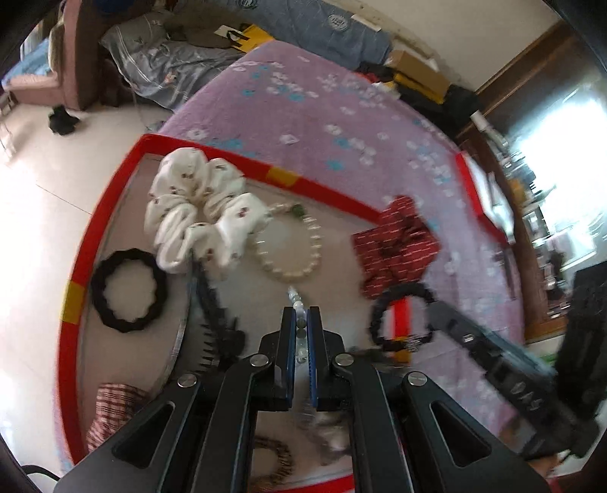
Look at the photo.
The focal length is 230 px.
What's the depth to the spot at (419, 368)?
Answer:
It's 0.224 m away.
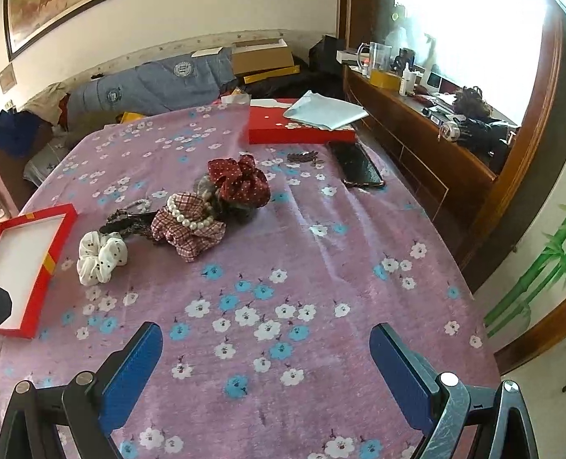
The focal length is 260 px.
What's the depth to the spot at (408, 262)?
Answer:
It's 0.315 m away.
